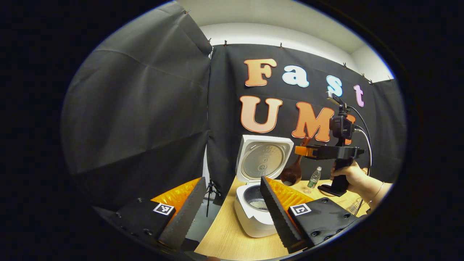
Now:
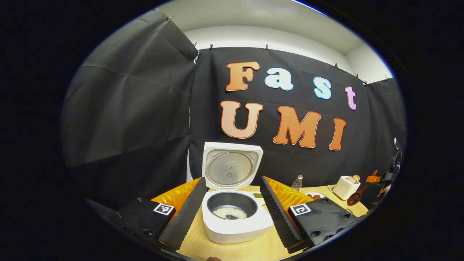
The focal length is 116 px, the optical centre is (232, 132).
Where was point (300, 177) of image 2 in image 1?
[319, 168]
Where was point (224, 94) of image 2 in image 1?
[243, 89]
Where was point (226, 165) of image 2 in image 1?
[260, 157]
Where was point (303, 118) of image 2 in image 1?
[318, 113]
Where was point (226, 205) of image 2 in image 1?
[255, 198]
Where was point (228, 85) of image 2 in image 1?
[247, 80]
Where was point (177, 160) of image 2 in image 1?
[196, 156]
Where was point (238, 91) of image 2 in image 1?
[257, 87]
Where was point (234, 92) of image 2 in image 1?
[253, 87]
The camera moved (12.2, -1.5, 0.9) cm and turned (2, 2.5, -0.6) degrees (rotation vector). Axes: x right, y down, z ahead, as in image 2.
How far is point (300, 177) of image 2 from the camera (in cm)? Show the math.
In image 1: (319, 168)
Lens distortion: too large to triangulate
Estimated depth: about 55.5 cm
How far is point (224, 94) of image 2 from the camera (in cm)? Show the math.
In image 1: (243, 89)
Lens distortion: too large to triangulate
Estimated depth: about 89.8 cm
